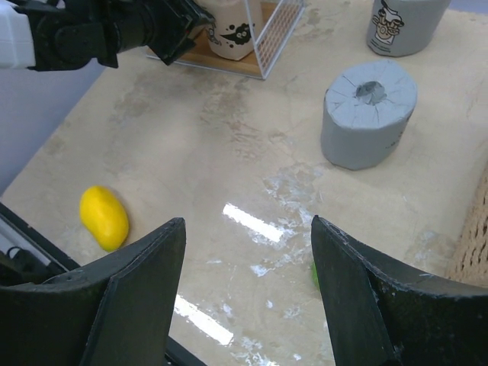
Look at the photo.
Query: After mirroring the image left-to-right, which would appear higher, the grey roll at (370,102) or the yellow fruit at (102,213)?
[a] the yellow fruit
[b] the grey roll
Result: b
Query: Using column numbers that increase to the right, is the column of the grey roll the smaller number compared with the yellow fruit at (102,213)?
[a] yes
[b] no
Result: b
Query: If this image were displayed normally, would the grey roll show up on the left or right half?
[a] right
[b] left
Result: a
